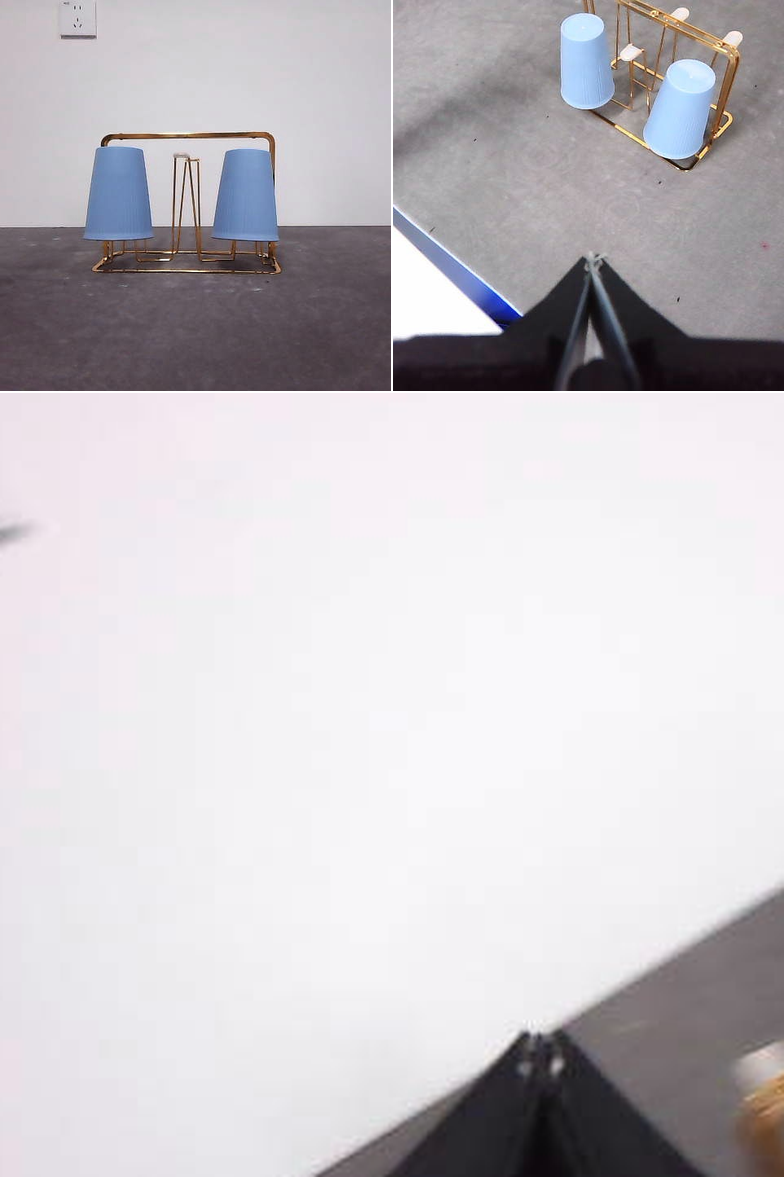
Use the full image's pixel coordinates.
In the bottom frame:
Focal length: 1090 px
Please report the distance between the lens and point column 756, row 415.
Close to 78.9 cm.
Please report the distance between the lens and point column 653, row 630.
Close to 79.2 cm.
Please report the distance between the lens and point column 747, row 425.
Close to 78.7 cm.
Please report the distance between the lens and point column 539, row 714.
Close to 78.1 cm.
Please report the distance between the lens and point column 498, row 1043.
Close to 81.5 cm.
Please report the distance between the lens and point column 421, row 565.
Close to 74.4 cm.
